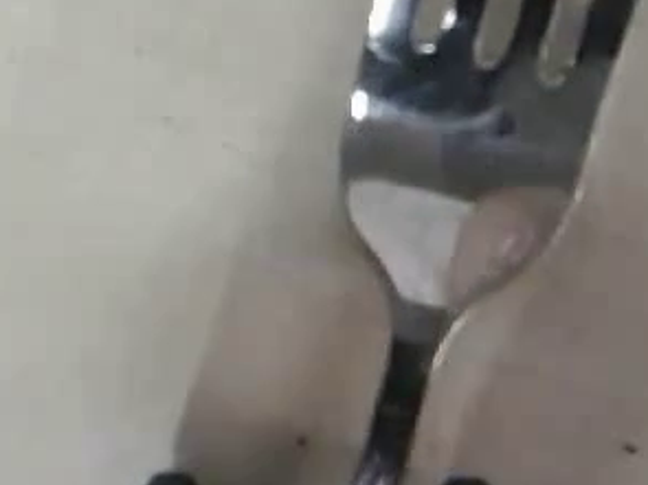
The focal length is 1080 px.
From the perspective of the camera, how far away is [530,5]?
11.4cm

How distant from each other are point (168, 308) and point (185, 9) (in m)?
0.033

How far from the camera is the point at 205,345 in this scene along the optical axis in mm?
124

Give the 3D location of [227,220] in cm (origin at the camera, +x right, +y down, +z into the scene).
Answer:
(-1.1, -0.2, 12.1)

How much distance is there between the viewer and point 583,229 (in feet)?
0.391

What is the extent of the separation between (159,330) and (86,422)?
0.048 ft

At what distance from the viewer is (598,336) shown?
121mm

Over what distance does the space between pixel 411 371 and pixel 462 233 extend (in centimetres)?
1.7

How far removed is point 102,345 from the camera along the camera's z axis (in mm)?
125

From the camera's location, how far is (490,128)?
117mm

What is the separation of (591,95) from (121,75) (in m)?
0.050

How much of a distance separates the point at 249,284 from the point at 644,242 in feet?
0.143

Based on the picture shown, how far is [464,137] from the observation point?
0.118 metres

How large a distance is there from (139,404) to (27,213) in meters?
0.026

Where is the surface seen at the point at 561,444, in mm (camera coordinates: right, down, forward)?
(27, 23, 124)

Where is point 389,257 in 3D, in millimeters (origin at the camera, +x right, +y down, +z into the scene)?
(7, 2, 121)

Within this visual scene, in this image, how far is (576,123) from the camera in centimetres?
11.7

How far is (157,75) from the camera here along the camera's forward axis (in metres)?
0.118
